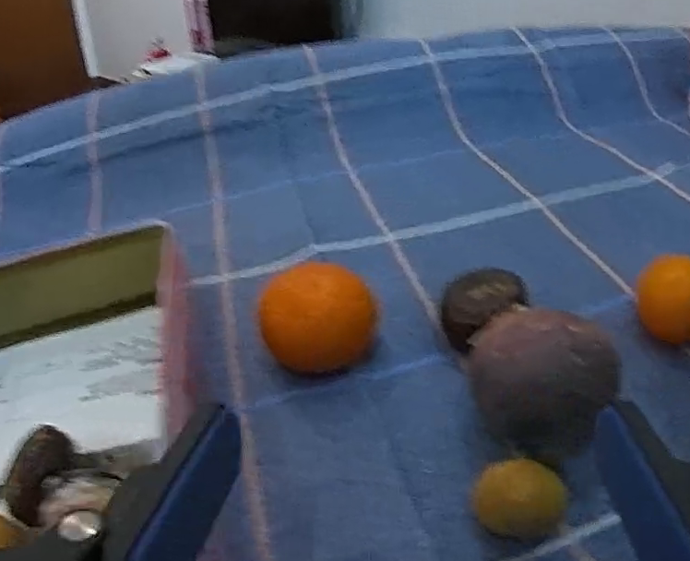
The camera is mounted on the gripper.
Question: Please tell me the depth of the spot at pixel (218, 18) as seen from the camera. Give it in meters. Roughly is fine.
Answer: Looks like 1.93 m.

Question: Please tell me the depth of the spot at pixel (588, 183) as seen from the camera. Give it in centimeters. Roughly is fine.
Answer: Roughly 32 cm from the viewpoint.

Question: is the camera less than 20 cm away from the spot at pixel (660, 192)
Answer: No.

